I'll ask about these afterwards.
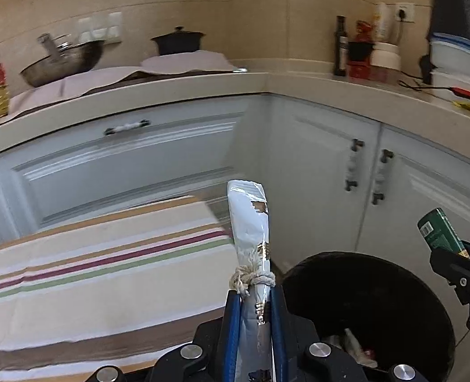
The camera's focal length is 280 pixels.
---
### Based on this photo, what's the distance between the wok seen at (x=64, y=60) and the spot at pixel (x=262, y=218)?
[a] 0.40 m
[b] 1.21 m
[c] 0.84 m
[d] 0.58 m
c

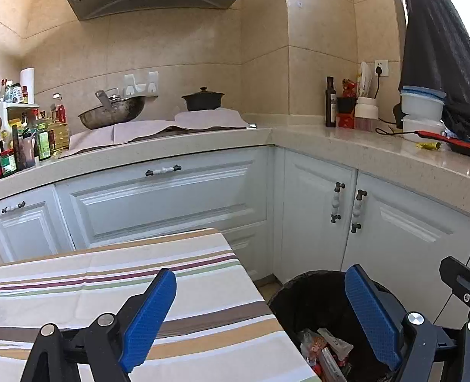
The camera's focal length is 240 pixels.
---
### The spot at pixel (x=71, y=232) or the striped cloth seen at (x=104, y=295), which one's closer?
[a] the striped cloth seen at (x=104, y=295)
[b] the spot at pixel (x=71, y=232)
a

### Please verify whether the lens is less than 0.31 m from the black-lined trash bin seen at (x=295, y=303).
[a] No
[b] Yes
a

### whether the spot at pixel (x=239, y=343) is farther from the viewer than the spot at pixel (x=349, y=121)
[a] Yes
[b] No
b

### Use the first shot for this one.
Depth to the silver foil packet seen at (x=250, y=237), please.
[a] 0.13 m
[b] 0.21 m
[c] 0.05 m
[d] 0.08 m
a

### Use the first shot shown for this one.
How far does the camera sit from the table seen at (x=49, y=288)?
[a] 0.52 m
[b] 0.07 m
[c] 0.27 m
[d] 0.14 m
c

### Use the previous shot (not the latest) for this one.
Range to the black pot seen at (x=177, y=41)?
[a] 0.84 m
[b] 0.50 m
a

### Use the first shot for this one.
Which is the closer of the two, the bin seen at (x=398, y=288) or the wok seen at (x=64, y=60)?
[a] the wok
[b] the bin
b

